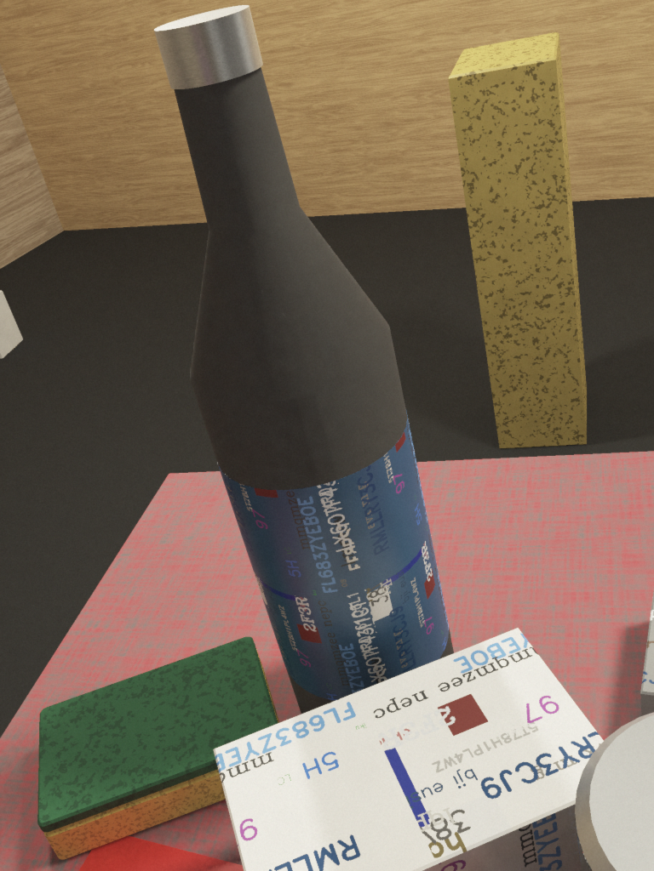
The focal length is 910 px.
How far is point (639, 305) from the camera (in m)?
2.516
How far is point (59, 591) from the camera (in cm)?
196.7
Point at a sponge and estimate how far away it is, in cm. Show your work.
Pixel: (146, 746)
Endpoints: (39, 789), (273, 706)
Size in pixels = √((273 − 39)² + (789 − 706)²) = 248 px
Physical size ≈ 10.7 cm
Depth = focal length × physical size ÷ size in pixels = 910 × 10.7 ÷ 248 = 39.3 cm
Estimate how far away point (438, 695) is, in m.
0.338
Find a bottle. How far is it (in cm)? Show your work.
Pixel: (300, 393)
Endpoints: (191, 382), (384, 319)
Size in pixels = √((384 − 191)² + (382 − 319)²) = 203 px
Physical size ≈ 7.3 cm
Depth = focal length × physical size ÷ size in pixels = 910 × 7.3 ÷ 203 = 32.7 cm
